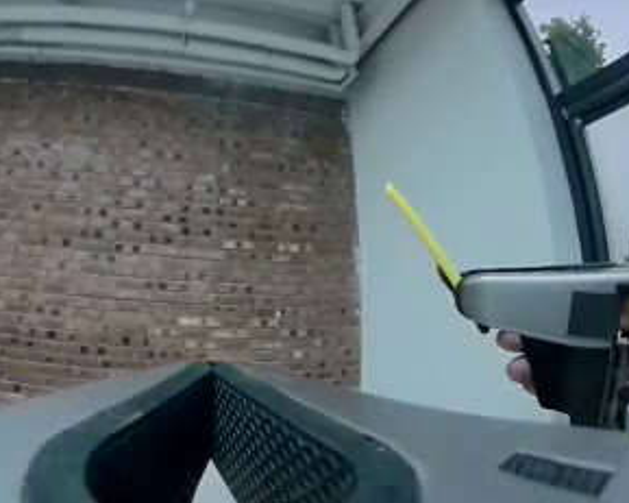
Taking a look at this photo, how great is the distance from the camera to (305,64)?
1667 mm

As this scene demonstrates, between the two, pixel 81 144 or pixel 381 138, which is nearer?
pixel 81 144

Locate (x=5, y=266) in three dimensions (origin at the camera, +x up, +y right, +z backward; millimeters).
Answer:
(-126, -1422, -1109)

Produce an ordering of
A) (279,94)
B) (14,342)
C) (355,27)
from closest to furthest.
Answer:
(14,342) < (355,27) < (279,94)

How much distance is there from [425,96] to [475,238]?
71.7 centimetres

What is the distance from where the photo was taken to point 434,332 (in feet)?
5.014

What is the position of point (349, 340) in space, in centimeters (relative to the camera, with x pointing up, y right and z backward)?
(-50.9, 20.8, -194.6)

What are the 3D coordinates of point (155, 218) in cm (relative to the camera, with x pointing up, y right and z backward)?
(15.3, -78.0, -149.7)

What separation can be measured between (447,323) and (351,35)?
5.064ft

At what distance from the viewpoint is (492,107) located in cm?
122.8

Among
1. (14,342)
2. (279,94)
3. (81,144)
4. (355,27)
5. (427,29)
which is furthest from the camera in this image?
(279,94)

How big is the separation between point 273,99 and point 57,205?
55.48 inches

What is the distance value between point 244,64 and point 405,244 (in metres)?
1.284

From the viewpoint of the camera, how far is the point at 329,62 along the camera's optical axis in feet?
5.674

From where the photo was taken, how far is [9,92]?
1.134 metres

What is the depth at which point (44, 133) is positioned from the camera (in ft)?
4.048

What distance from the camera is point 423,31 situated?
1503 mm

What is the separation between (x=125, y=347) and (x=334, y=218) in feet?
4.399

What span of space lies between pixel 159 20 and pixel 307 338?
1.806 m

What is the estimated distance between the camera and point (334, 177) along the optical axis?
202.3 cm

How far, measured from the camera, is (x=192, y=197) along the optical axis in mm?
1601

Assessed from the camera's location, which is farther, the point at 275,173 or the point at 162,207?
the point at 275,173

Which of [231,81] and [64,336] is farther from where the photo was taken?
[231,81]
